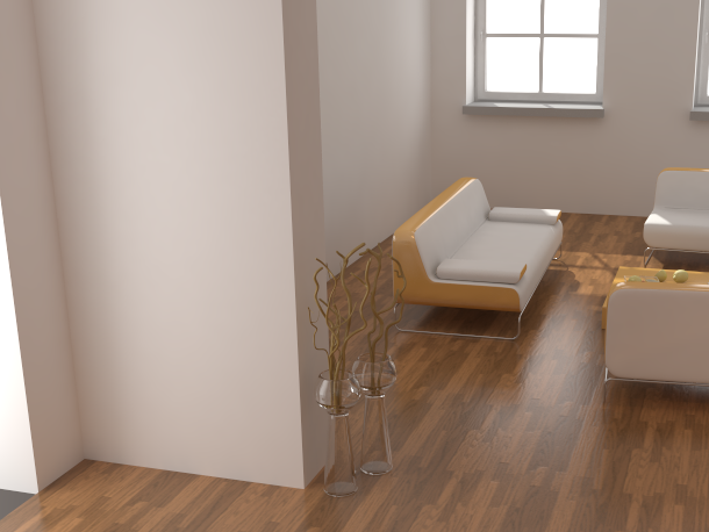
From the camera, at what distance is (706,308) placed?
503cm

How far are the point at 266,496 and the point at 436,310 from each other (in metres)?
2.75

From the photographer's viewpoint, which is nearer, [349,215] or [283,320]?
[283,320]

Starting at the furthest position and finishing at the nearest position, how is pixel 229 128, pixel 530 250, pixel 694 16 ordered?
pixel 694 16
pixel 530 250
pixel 229 128

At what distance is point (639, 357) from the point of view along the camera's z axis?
204 inches

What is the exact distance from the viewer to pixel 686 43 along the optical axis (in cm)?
909

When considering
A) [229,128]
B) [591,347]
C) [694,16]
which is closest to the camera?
[229,128]

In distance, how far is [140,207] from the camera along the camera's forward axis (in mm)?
4463

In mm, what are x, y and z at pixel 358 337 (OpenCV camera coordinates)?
(27, 451, 6496)

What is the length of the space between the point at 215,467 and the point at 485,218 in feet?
12.8

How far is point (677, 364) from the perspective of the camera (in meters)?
5.14

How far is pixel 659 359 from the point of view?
5.16 m

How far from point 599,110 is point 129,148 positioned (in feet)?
19.7

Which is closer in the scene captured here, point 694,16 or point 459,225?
point 459,225

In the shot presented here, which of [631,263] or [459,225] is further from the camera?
[631,263]

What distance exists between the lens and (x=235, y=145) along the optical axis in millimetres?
4230

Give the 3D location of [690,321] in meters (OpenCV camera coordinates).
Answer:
(1.68, 0.28, 5.07)

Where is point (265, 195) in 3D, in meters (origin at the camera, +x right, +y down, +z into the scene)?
(-0.36, -0.29, 4.24)

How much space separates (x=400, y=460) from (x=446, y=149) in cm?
573

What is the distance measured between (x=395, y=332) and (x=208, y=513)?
8.03 ft

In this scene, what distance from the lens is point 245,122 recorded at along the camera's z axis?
4.19m

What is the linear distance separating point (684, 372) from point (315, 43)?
2.48 m

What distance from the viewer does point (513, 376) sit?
5.76 metres
